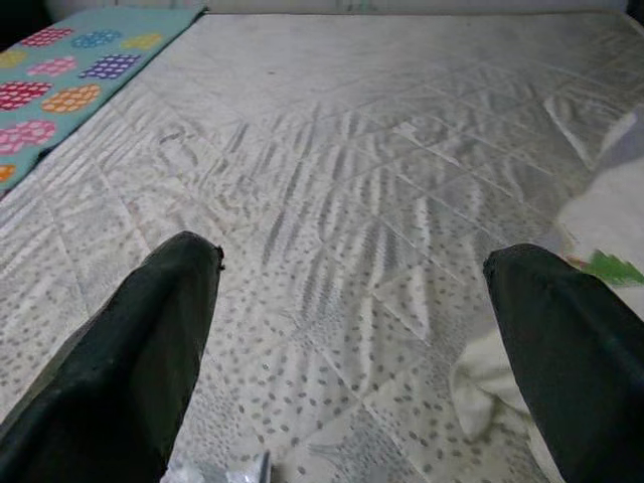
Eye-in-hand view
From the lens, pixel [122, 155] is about 731 mm away.
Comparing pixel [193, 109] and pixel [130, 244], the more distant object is pixel [193, 109].
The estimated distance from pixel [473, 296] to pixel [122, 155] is 630 mm.
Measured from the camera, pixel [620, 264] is 328 mm away.
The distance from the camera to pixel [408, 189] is 616 mm.
